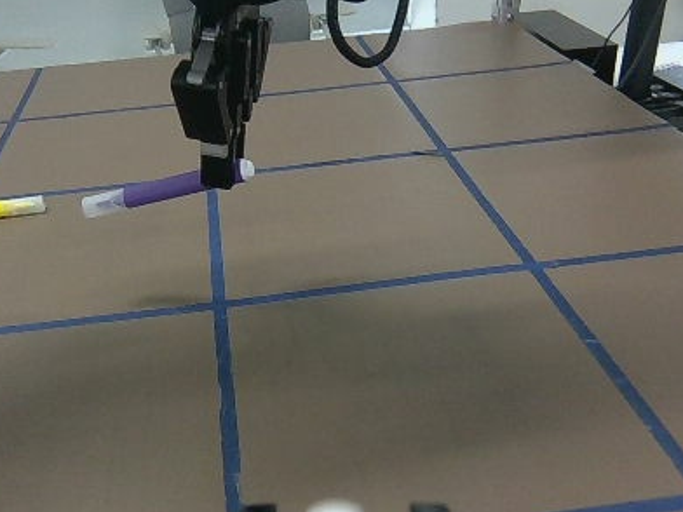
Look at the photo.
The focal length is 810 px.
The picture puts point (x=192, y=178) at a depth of 570 mm.
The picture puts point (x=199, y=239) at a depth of 688 mm.
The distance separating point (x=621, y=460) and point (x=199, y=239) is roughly 384 mm.
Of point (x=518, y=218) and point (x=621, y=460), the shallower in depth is point (x=621, y=460).
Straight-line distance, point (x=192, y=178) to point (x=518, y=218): 285 mm.
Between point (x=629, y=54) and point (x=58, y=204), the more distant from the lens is point (x=629, y=54).
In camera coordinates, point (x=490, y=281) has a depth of 611 mm.
